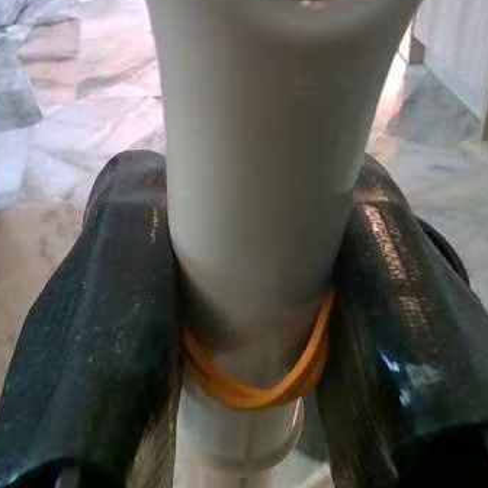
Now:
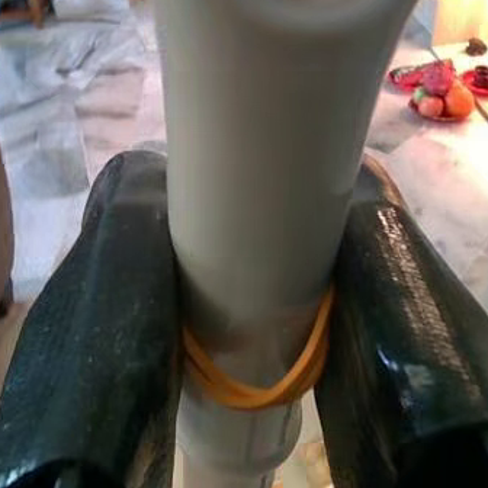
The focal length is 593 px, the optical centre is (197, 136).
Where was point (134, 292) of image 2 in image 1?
on the gripper
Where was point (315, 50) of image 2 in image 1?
on the gripper
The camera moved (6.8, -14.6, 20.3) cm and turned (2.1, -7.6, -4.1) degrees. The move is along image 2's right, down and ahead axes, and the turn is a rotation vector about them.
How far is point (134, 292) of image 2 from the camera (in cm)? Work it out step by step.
In image 1: it moves with the camera, so can't triangulate
Depth ≈ 6.3 cm
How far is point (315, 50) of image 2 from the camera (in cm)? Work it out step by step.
In image 1: it moves with the camera, so can't triangulate
Depth ≈ 6.2 cm
